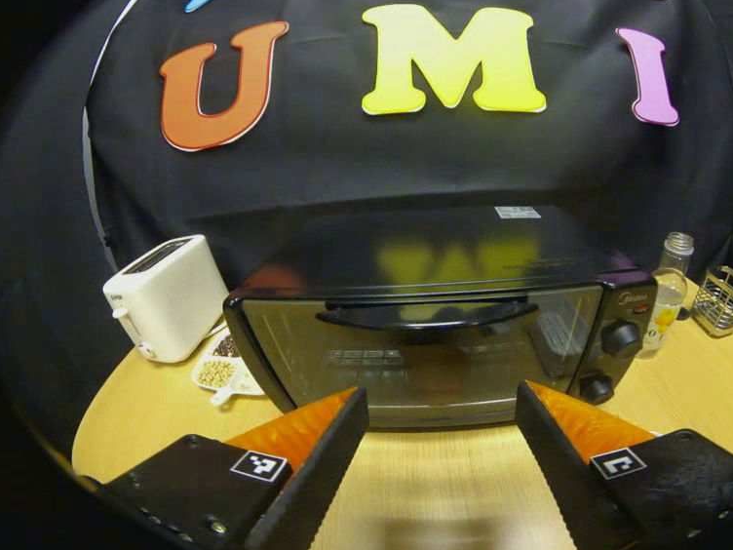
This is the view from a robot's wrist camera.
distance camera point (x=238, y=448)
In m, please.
About 0.084 meters.
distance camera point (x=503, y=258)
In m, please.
About 0.210 meters.
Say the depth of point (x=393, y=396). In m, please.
About 0.248 meters.
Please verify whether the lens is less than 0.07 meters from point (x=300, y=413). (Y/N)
N.
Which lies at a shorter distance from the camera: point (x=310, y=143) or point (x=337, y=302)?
Point (x=337, y=302).
